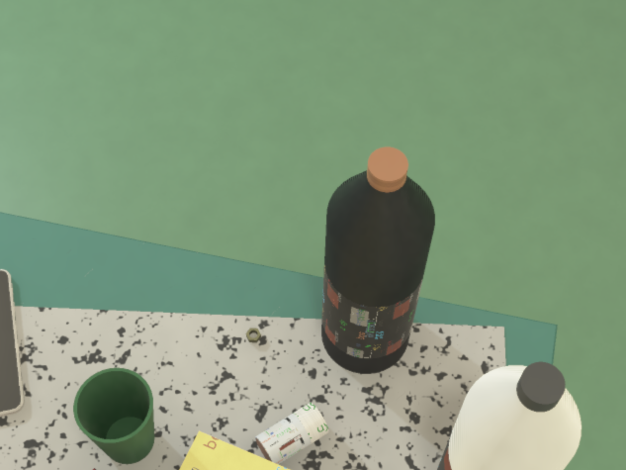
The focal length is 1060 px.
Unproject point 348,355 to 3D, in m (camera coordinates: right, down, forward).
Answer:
(0.034, 0.114, 1.004)

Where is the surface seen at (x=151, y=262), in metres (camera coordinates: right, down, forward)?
(-0.165, 0.028, 1.092)

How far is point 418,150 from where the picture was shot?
1.890 meters

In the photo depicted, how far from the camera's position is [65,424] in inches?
39.66

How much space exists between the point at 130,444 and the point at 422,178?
1.042 m

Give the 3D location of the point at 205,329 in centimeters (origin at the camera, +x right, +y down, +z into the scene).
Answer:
(-10.7, 9.4, 105.6)

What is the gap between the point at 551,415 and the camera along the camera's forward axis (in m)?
0.718

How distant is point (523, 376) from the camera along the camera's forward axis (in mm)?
703

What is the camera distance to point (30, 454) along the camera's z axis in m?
0.993

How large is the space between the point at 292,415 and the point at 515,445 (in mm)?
300

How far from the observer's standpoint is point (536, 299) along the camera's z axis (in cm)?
175.1

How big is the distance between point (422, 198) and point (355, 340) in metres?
0.189

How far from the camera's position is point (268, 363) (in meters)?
1.039

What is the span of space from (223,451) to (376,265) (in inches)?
9.88

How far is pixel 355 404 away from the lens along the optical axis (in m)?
1.020

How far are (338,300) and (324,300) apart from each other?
4.7 cm

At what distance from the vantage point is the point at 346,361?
3.343ft
